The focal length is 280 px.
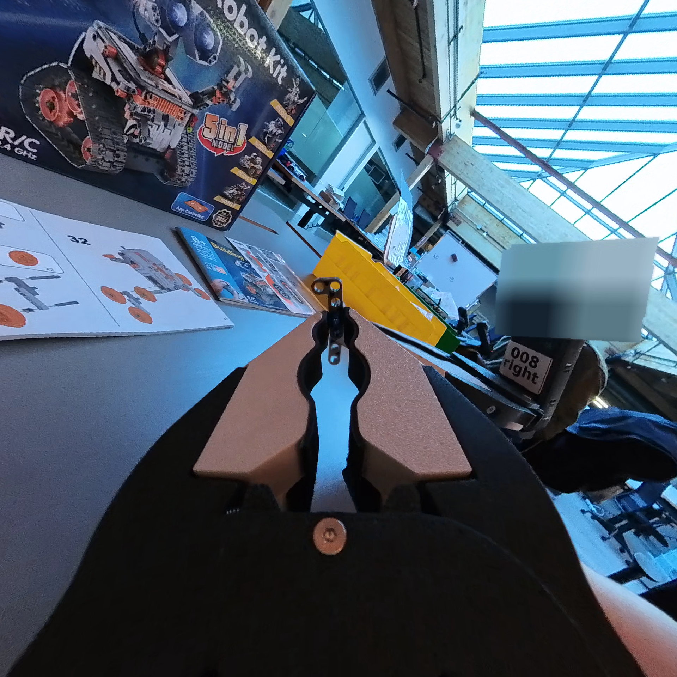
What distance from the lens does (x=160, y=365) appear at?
182 millimetres

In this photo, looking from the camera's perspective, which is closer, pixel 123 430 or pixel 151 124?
pixel 123 430

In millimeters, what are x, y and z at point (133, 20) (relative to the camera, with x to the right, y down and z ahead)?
(-156, -243, 217)

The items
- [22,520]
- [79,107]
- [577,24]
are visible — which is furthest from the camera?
[577,24]

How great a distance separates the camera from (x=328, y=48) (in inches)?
166.68

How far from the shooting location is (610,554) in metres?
3.429

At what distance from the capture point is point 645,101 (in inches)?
161.36

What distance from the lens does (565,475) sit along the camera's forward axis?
3.406ft

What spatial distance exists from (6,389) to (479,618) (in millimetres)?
181

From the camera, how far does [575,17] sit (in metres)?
3.598

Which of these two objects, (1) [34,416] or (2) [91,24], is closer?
(1) [34,416]

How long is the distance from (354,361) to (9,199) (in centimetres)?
27.3

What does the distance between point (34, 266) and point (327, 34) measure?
564.5 centimetres

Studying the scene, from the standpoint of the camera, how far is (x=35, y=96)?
214 millimetres

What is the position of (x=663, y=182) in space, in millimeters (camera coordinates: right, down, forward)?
(5557, -2674, 4858)

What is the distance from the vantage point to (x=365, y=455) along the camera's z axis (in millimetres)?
70

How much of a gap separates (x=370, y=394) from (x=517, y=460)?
3.9 cm
